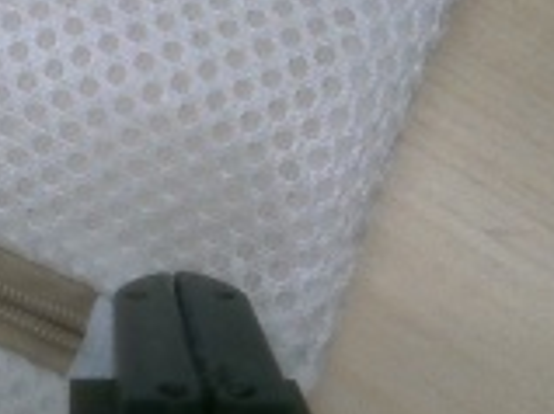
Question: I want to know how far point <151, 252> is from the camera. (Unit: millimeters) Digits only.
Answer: 97

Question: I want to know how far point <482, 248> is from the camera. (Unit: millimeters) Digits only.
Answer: 121

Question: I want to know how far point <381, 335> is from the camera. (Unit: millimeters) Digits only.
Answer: 118

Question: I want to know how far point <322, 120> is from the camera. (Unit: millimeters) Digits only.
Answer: 113

